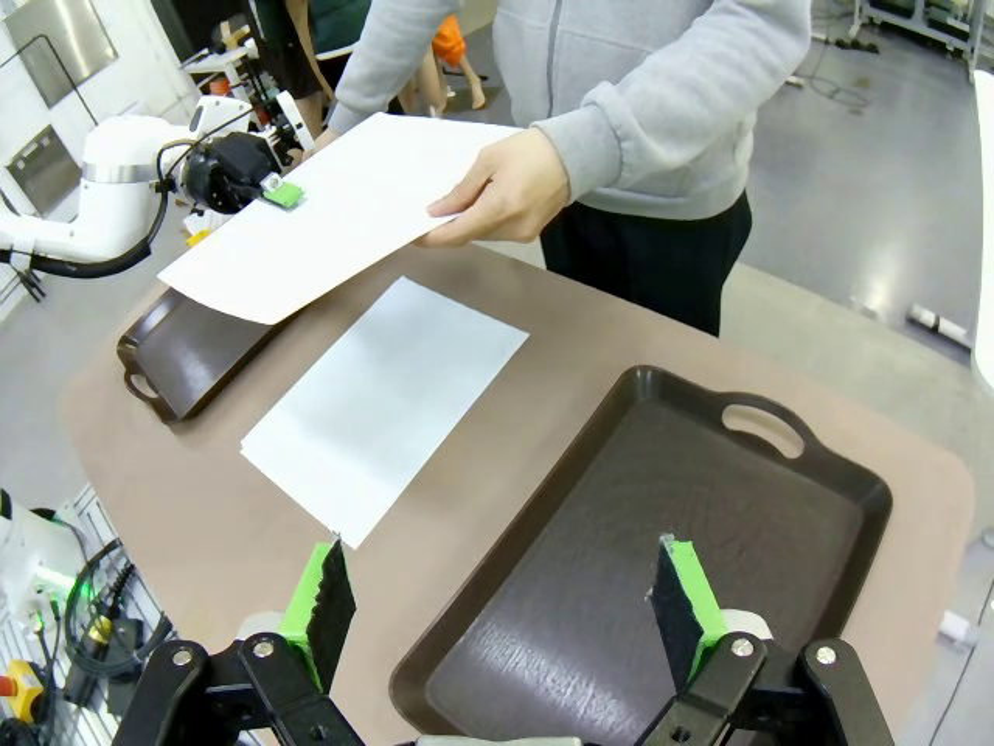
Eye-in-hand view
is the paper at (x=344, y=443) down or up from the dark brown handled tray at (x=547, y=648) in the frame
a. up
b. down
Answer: a.
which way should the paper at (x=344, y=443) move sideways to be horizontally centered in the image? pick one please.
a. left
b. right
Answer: b.
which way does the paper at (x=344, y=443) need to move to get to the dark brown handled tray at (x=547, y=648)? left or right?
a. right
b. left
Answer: a.
